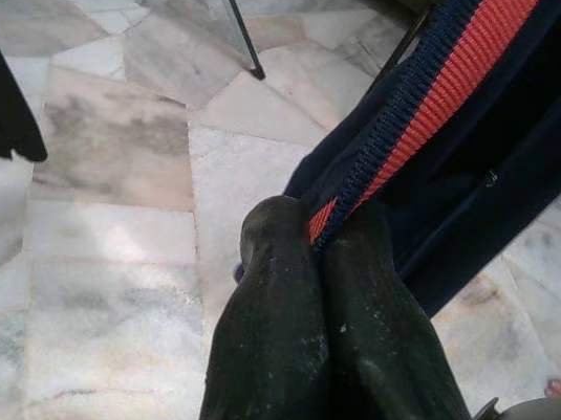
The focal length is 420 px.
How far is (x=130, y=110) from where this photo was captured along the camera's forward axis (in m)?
0.91

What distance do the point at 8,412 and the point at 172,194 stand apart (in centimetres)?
43.2

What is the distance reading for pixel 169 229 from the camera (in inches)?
30.99

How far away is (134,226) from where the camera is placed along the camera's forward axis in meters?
0.78

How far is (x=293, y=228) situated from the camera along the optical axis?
7.5cm

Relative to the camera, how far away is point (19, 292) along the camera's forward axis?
678mm

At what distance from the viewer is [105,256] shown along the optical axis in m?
0.74

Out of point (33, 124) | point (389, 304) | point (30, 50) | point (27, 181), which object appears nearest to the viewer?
point (389, 304)

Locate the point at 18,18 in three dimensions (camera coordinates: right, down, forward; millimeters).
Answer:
(-635, -465, 1000)

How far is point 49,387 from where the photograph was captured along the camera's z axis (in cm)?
62.0

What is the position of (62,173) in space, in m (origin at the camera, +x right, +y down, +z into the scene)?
(-0.424, -0.071, 0.808)

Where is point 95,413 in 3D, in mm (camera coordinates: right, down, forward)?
(-274, 302, 620)

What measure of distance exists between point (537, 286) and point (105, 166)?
2.974ft

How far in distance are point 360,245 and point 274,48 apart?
1.12 m

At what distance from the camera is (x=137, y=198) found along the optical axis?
0.81 metres

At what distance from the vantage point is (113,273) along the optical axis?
0.72 meters

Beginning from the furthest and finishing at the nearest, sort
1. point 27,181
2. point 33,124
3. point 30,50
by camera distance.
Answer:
point 30,50 > point 27,181 > point 33,124

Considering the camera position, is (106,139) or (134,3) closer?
(106,139)

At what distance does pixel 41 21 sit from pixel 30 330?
766 mm

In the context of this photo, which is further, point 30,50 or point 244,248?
point 30,50

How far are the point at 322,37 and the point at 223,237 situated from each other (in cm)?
67.8

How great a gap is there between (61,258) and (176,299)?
0.21 meters
